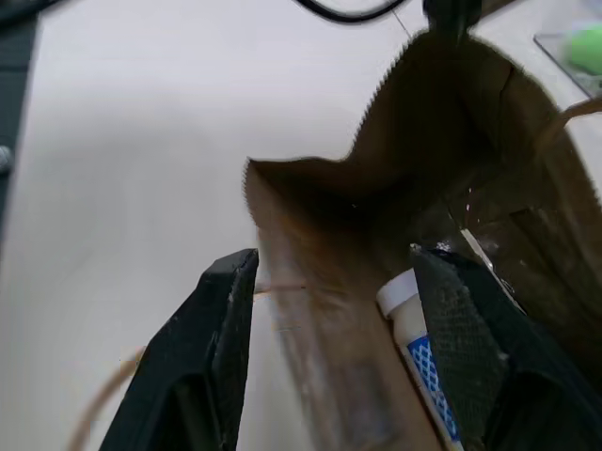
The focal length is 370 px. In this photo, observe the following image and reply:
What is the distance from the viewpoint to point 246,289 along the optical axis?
0.084m

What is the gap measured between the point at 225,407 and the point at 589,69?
53.4cm

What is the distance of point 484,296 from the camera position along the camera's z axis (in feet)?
0.222

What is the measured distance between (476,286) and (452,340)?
0.043ft

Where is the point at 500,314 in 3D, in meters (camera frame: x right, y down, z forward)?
(0.036, 0.016, 0.064)

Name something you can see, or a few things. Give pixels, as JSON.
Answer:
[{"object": "small bottle", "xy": [419, 349]}]

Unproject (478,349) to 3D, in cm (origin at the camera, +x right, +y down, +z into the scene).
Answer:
(3.2, 2.2, 6.5)

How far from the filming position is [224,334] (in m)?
0.065

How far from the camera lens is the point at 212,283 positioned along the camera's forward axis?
75mm

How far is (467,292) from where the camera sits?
6.9cm

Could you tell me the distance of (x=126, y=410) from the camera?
0.055 metres

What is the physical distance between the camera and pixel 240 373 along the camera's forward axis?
0.076 m

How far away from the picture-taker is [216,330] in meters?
0.064
